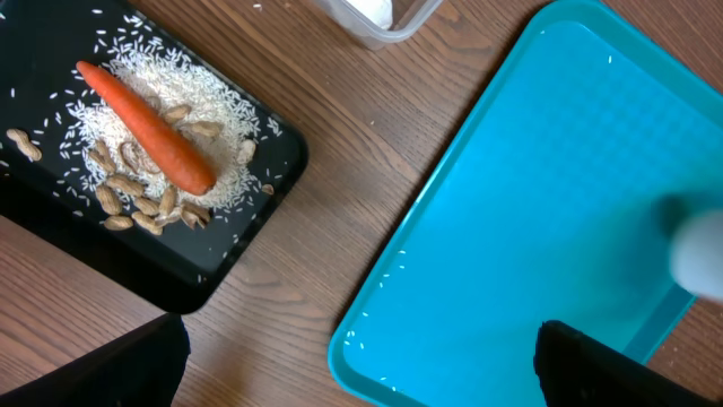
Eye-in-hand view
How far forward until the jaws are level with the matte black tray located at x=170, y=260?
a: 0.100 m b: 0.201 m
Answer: b
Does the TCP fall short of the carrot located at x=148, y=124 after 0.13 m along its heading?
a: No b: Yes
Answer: b
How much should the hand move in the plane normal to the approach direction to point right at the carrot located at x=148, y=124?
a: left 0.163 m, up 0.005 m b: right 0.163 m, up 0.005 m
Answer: a
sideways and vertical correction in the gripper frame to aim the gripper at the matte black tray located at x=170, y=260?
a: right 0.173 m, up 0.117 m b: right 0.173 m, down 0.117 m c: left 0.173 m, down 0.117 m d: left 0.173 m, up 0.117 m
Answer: c
